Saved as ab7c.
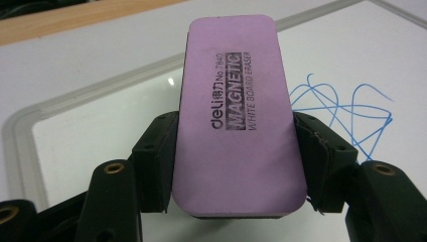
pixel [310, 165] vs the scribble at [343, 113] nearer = Pixel [310, 165]
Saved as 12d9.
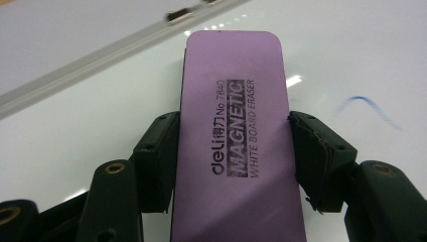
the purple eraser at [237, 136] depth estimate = 9 centimeters
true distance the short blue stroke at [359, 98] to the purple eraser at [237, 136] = 9 centimeters
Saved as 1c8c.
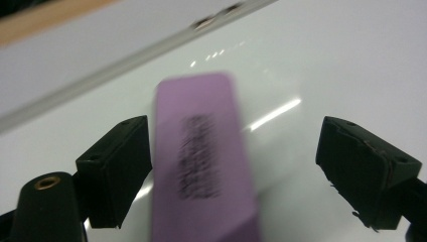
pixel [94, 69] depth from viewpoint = 21 centimeters
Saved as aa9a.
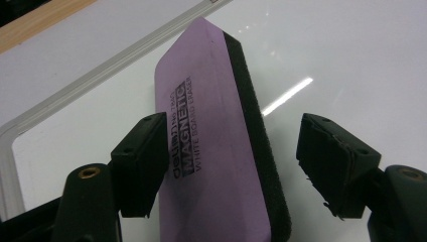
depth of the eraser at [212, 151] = 8 centimeters
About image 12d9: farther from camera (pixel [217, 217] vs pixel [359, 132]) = Pixel [359, 132]
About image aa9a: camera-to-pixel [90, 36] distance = 21 centimeters
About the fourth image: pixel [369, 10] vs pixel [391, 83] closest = Pixel [391, 83]
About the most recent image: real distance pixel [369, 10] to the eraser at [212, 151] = 16 centimeters
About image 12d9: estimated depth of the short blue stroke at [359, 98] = 13 centimeters
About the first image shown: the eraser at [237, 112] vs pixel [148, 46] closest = The eraser at [237, 112]
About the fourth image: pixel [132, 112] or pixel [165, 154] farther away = Pixel [132, 112]
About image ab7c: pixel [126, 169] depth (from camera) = 6 centimeters
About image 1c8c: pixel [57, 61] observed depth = 22 centimeters
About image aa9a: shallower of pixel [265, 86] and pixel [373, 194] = Pixel [373, 194]
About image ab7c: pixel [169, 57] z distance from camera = 21 centimeters
